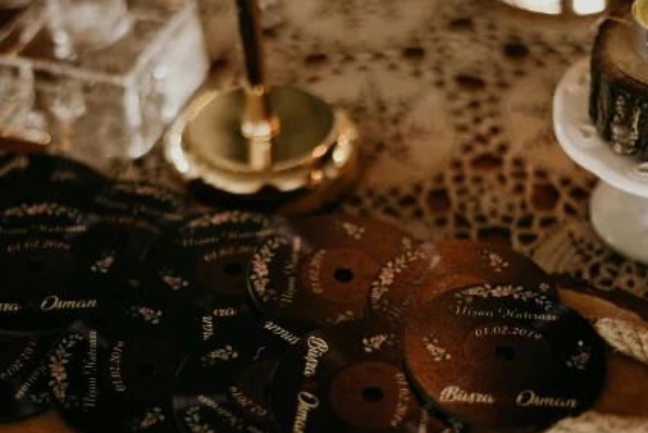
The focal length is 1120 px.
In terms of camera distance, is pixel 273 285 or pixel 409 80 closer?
pixel 273 285

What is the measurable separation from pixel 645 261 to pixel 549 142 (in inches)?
5.1

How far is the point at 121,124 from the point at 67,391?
262 millimetres

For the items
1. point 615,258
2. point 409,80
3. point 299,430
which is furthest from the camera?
point 409,80

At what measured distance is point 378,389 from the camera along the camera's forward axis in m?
0.53

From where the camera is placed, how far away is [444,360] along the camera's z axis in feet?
1.74

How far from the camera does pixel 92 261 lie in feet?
2.01

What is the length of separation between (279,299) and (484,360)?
4.5 inches

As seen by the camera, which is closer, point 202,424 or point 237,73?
point 202,424

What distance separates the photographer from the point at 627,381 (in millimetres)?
539

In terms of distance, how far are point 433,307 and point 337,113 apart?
0.75ft

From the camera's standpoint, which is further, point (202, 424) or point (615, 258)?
point (615, 258)

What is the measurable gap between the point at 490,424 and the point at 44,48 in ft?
1.43

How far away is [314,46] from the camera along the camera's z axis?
85cm

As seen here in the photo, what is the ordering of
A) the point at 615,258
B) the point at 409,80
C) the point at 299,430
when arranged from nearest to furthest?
the point at 299,430, the point at 615,258, the point at 409,80

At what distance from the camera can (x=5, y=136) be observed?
78 cm

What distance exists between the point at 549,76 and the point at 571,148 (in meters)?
0.20

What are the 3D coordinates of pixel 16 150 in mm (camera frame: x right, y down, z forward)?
(-213, -46, 770)

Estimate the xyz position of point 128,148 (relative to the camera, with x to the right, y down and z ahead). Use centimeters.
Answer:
(-13, -5, 76)

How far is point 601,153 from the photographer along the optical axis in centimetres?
61

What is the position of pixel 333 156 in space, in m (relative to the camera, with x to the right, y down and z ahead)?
(0.01, -0.04, 0.72)

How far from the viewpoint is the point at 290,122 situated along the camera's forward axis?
739 mm

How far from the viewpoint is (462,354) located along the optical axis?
0.53 metres
